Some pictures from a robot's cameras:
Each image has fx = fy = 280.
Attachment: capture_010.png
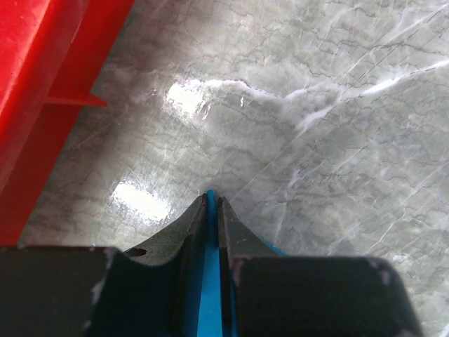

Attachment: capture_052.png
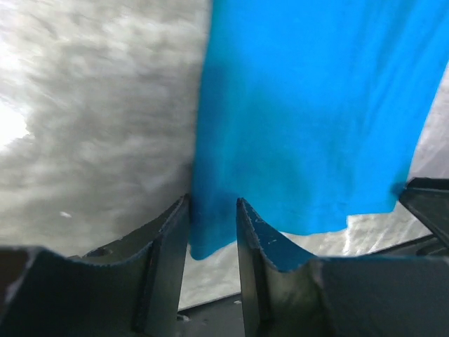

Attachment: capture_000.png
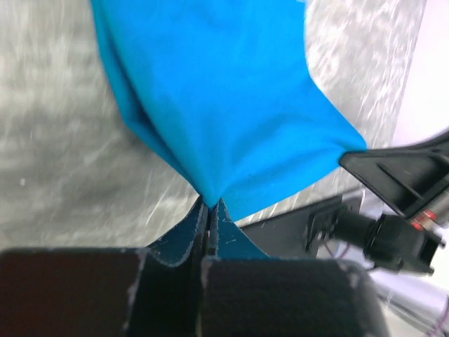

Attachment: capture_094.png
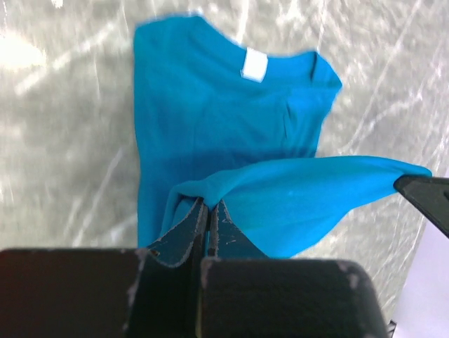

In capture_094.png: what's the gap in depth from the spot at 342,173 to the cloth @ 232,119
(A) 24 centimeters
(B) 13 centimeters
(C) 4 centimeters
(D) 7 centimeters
(C) 4 centimeters
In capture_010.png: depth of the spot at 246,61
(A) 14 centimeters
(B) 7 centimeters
(A) 14 centimeters
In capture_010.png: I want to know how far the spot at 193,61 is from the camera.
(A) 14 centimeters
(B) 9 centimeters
(A) 14 centimeters
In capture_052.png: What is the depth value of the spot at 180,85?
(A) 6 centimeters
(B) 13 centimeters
(B) 13 centimeters
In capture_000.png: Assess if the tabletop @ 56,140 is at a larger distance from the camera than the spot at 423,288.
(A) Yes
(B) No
(B) No
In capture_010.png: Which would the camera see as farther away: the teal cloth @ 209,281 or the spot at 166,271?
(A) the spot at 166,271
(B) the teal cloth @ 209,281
(B) the teal cloth @ 209,281
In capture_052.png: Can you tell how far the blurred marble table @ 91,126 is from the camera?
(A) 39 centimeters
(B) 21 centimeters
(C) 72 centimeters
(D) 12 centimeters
(D) 12 centimeters
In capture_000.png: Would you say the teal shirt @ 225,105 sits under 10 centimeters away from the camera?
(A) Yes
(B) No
(B) No
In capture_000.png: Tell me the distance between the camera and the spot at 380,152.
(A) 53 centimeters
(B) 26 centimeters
(B) 26 centimeters
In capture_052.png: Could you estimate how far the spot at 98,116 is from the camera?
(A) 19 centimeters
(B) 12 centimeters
(B) 12 centimeters
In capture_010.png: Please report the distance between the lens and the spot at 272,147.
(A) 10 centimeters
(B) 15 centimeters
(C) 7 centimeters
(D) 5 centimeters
(B) 15 centimeters
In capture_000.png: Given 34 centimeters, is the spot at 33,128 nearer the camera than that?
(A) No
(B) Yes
(B) Yes
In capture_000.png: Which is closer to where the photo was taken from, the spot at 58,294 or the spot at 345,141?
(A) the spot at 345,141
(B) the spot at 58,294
(B) the spot at 58,294
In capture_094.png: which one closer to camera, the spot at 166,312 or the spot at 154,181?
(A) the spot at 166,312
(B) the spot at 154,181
(A) the spot at 166,312
